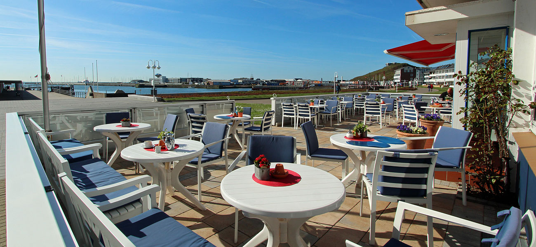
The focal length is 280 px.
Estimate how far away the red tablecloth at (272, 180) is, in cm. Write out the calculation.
Endpoints: (254, 181), (300, 175)
Actual span ~ 31.5 cm
Span in the image = sqrt((300 - 254)**2 + (181 - 175)**2) = 46 px
Depth = focal length * actual span / span in the image = 280 * 31.5 / 46 = 191.7 cm
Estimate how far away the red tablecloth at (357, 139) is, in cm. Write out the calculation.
Endpoints: (344, 138), (374, 139)
Actual span ~ 34.8 cm
Span in the image = sqrt((374 - 344)**2 + (139 - 138)**2) = 30 px
Depth = focal length * actual span / span in the image = 280 * 34.8 / 30 = 324.8 cm
